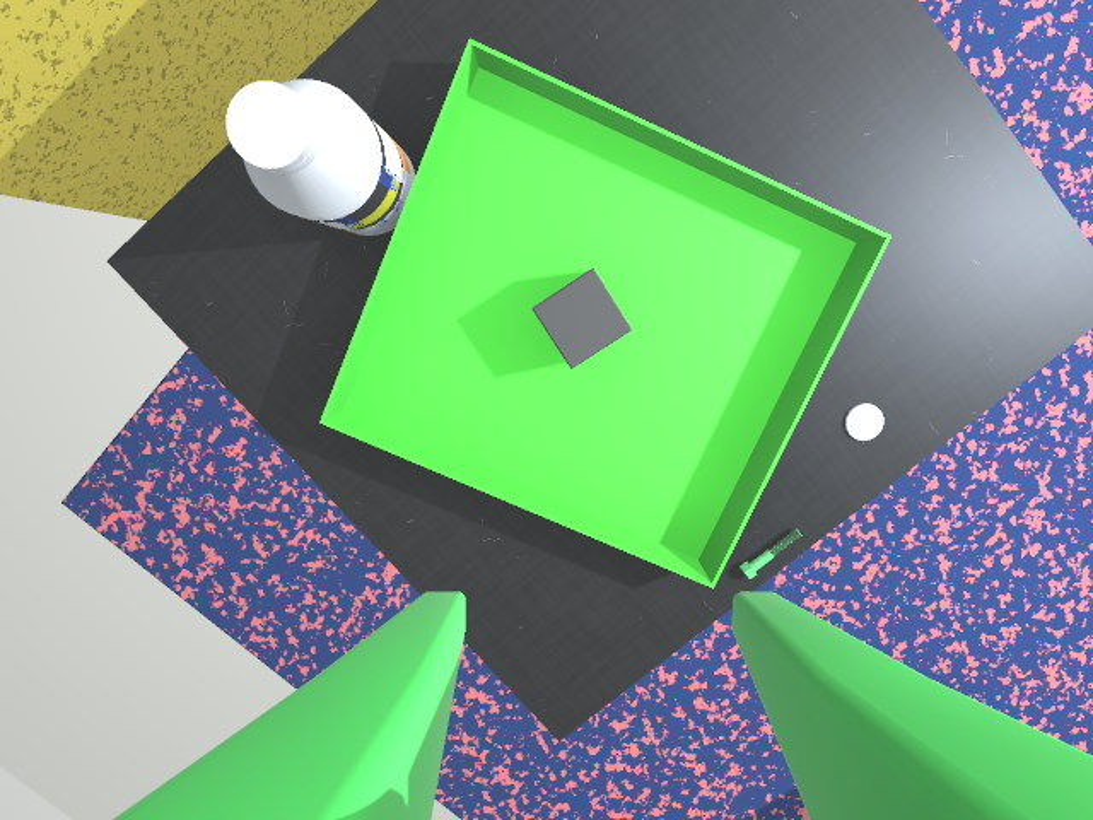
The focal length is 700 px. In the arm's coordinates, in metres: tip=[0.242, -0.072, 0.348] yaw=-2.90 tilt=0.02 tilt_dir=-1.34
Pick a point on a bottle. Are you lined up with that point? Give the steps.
Bottle: at (320, 156)
Going straight down, the gripper lands at: (562, 394)
Offset right in the picture ≈ -0.097 m
Offset up in the picture ≈ 0.111 m
Picture right, in the arm's axes = (cos(yaw), sin(yaw)) = (cos(-2.90), sin(-2.90)) = (-0.971, -0.239)
Picture up, in the arm's axes = (-sin(yaw), cos(yaw)) = (0.239, -0.971)
Move = offset right * picture right + offset up * picture up = -0.097 * (-0.971, -0.239) + 0.111 * (0.239, -0.971) = (0.121, -0.085) m
New position = tip + move = (0.242, -0.072) + (0.121, -0.085) = (0.363, -0.157) m
Distance to move = sqrt(0.121^2 + (-0.085)^2) = 0.148 m
Lined up (within 0.02 m)? 0.148 >= 0.02, so no
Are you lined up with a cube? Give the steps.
Cube: at (581, 318)
Going straight down, the gripper lands at: (562, 394)
Offset right in the picture ≈ 0.008 m
Offset up in the picture ≈ 0.045 m
Picture right, in the arm's axes = (cos(yaw), sin(yaw)) = (cos(-2.90), sin(-2.90)) = (-0.971, -0.239)
Picture up, in the arm's axes = (-sin(yaw), cos(yaw)) = (0.239, -0.971)
Move = offset right * picture right + offset up * picture up = 0.008 * (-0.971, -0.239) + 0.045 * (0.239, -0.971) = (0.003, -0.046) m
New position = tip + move = (0.242, -0.072) + (0.003, -0.046) = (0.245, -0.118) m
Distance to move = sqrt(0.003^2 + (-0.046)^2) = 0.046 m
Lined up (within 0.02 m)? 0.046 >= 0.02, so no
